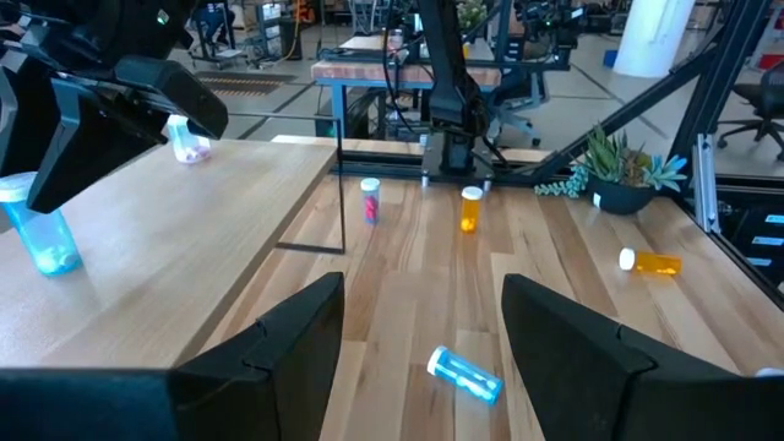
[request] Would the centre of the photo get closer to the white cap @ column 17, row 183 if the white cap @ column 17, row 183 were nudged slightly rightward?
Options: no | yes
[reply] yes
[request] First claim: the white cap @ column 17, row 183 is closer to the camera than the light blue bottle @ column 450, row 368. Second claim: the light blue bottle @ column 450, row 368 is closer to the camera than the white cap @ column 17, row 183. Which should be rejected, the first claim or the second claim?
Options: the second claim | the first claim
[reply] the second claim
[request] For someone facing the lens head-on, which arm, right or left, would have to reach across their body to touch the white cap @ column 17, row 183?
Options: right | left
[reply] left
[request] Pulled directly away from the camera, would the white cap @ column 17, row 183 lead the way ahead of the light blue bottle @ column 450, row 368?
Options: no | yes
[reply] no
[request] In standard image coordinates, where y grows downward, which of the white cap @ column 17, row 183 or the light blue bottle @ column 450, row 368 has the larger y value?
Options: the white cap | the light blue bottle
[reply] the light blue bottle
